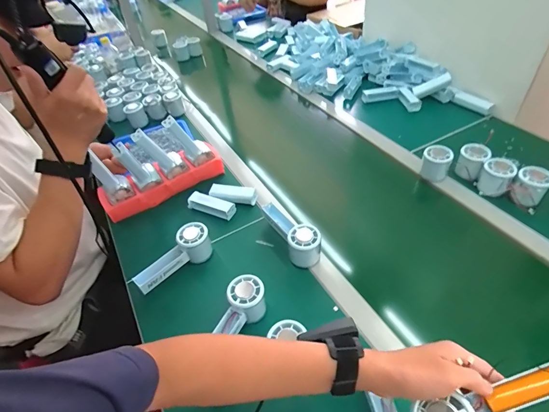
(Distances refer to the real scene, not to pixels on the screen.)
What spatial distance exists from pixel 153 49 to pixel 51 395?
1703 millimetres

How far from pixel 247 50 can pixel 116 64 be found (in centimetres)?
60.2

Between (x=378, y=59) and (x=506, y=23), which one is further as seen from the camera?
(x=378, y=59)

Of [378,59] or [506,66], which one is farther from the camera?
[378,59]

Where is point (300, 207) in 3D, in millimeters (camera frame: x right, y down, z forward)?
(144, 7, 1881)

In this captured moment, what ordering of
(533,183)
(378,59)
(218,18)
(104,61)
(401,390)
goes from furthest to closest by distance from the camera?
(218,18), (104,61), (378,59), (533,183), (401,390)

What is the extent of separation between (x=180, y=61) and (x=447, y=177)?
1.212 meters

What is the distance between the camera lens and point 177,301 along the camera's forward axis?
69.2 centimetres

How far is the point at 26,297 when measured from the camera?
0.540m

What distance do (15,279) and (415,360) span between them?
1.797 ft

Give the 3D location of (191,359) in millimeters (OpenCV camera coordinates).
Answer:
(-76, 141, 314)

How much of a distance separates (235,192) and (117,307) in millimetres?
352

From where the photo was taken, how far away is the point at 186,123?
3.386 feet

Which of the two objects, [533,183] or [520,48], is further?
[520,48]

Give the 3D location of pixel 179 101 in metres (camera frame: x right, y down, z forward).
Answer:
(-0.290, -0.320, 1.048)

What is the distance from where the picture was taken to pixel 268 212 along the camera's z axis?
2.257 feet

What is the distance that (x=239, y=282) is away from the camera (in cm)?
54.0

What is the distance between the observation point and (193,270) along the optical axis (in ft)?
2.220

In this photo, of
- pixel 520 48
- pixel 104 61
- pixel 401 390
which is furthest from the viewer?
pixel 104 61

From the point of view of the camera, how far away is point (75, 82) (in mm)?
503

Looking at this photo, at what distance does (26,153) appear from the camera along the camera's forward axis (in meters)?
0.622

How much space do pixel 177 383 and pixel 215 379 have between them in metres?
0.035

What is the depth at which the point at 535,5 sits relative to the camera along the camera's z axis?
79.3cm
